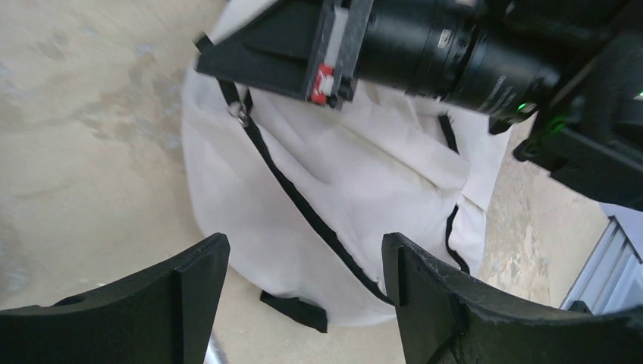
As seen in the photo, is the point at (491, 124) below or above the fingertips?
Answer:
above
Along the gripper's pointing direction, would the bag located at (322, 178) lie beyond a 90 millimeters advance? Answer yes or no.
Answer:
yes
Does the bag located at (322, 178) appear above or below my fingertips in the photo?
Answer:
above
